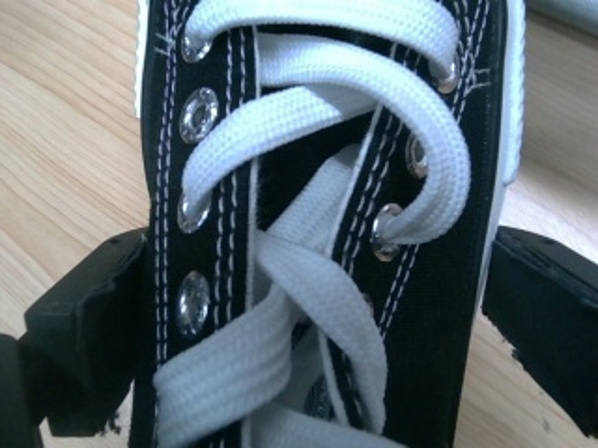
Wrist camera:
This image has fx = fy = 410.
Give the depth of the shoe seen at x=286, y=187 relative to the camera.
7.2 cm
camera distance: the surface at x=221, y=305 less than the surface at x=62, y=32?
Yes
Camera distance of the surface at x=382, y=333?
7.6 cm
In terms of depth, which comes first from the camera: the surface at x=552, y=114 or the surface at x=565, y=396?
The surface at x=565, y=396
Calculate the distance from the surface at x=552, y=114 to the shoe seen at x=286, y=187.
13.0 cm
